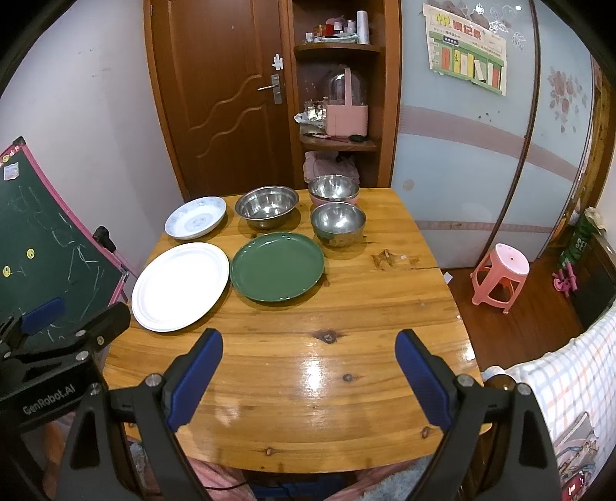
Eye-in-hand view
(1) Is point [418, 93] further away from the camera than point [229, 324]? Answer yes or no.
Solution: yes
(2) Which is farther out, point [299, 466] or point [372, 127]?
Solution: Point [372, 127] lies farther out.
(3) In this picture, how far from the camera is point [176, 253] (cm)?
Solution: Maybe 47.9 cm.
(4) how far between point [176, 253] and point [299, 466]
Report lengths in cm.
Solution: Around 48.2 cm, point to point.
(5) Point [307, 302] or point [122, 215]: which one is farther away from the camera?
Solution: It would be point [122, 215].
